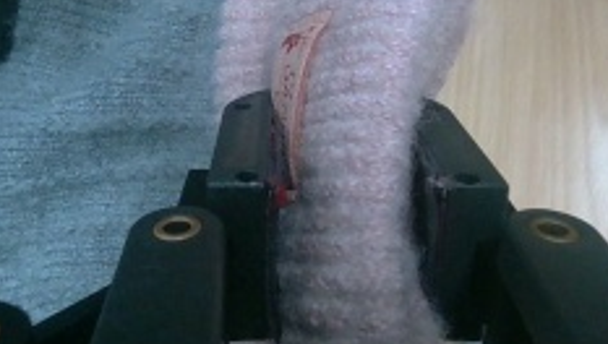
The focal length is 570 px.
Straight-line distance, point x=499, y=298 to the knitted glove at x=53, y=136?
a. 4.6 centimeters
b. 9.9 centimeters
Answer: b.
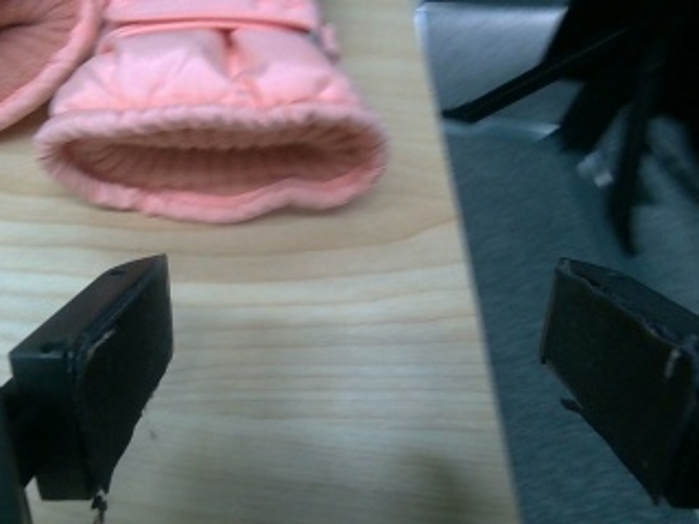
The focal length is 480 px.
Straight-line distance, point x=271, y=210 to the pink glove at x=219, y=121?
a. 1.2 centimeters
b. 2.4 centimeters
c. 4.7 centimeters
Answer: c.
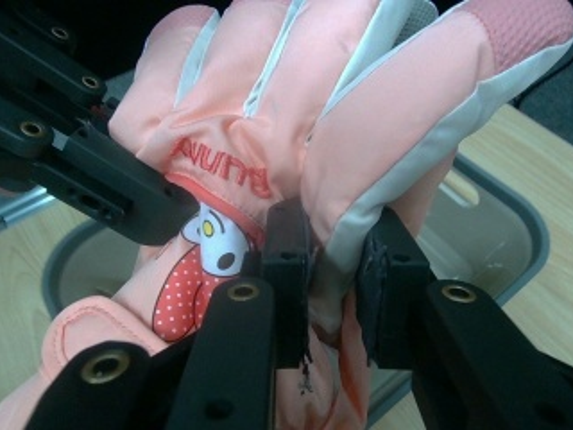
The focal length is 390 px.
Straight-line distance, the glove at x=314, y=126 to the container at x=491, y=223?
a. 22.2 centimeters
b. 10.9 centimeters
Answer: a.
